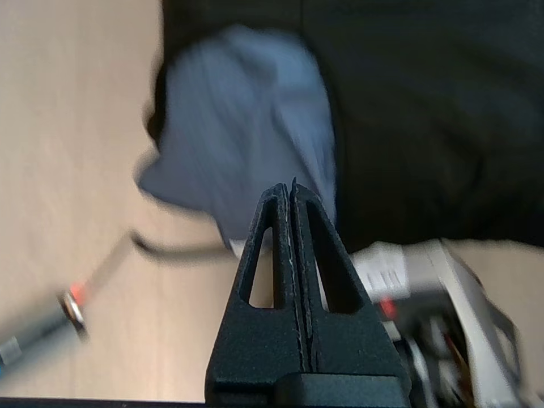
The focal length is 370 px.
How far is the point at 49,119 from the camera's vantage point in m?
0.874

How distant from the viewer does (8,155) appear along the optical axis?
84.7 cm

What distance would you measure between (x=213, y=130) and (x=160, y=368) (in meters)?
0.689

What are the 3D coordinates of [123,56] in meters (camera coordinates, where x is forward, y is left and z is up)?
(0.927, 0.380, 0.378)

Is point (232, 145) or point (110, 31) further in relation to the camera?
point (110, 31)

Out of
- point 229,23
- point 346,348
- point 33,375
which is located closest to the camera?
point 346,348

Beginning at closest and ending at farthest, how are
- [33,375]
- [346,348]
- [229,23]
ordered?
1. [346,348]
2. [229,23]
3. [33,375]

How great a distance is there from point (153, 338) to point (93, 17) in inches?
32.25

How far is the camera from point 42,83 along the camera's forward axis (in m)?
0.884

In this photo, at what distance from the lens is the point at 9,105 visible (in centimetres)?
86.5

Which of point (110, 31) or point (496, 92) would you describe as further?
point (110, 31)

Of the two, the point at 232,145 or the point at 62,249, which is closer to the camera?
the point at 232,145

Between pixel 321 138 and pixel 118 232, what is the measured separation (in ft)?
2.182

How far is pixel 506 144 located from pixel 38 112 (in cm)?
96.0

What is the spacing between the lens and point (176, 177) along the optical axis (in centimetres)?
42.7

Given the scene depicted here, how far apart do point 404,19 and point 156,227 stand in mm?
701

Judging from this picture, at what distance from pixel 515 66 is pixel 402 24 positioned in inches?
5.05

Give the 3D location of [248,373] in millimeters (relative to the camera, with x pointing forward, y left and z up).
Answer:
(68, 4, -32)

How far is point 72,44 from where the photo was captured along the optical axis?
90.9 centimetres

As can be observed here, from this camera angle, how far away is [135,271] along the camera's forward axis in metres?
0.861

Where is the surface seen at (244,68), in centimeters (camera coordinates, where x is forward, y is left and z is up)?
(35.2, 2.7, 12.9)

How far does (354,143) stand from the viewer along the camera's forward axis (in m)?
0.365

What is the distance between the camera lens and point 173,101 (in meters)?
0.384
